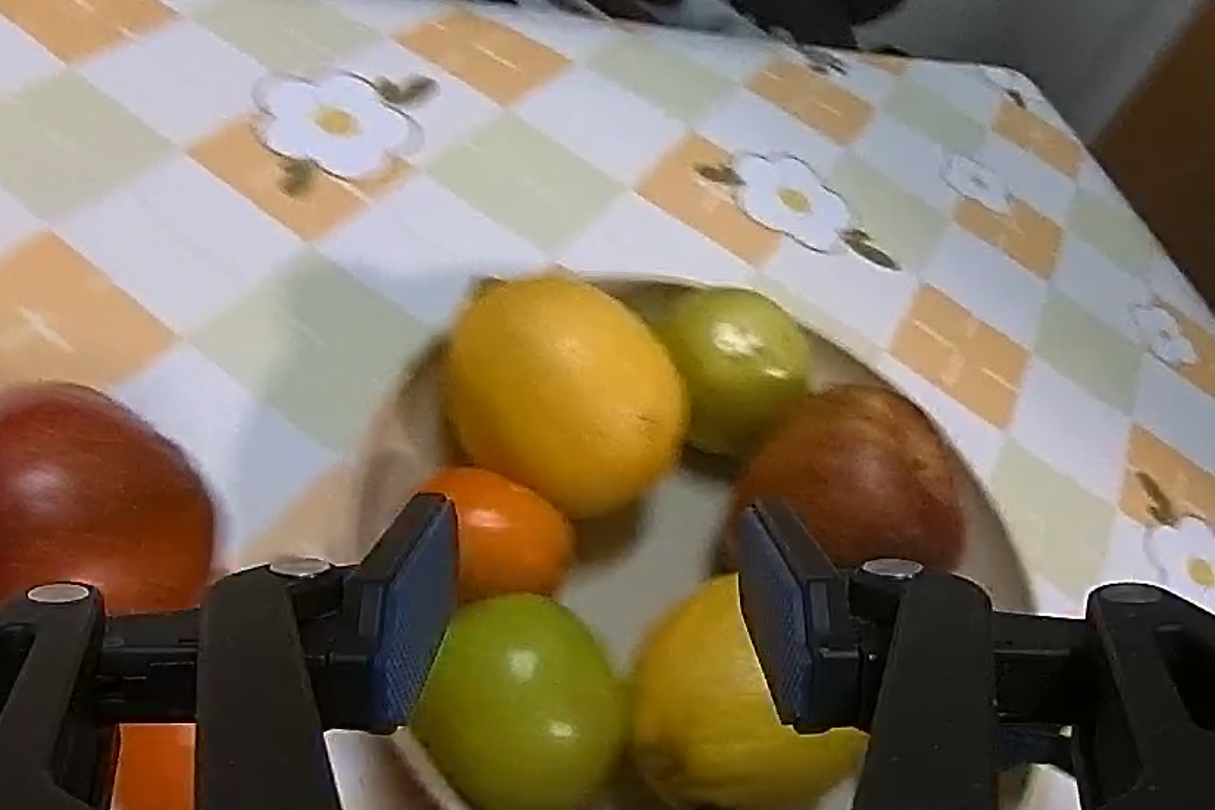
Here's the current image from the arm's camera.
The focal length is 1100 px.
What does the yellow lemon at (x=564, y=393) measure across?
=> approx. 6.2 cm
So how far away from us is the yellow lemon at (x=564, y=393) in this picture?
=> approx. 25.2 cm
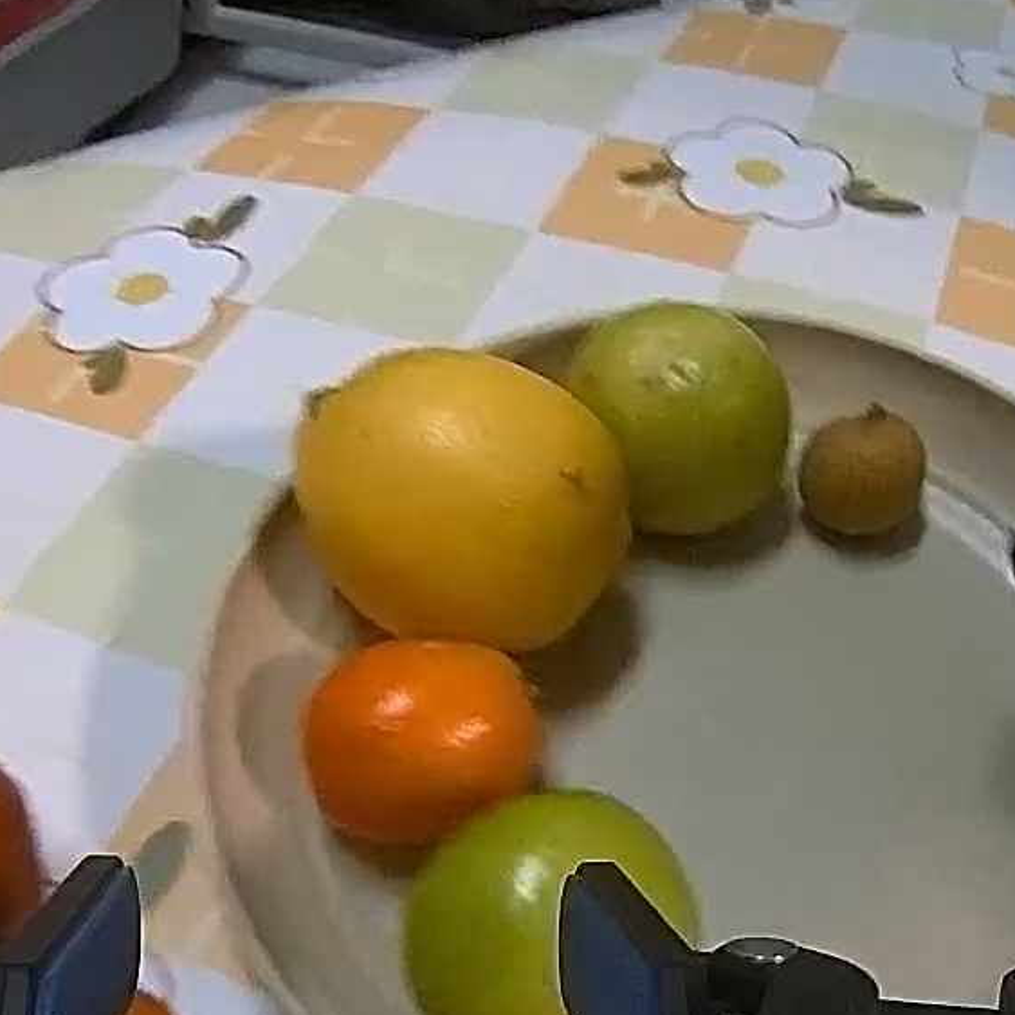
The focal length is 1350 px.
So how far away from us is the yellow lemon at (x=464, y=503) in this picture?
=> approx. 22.7 cm
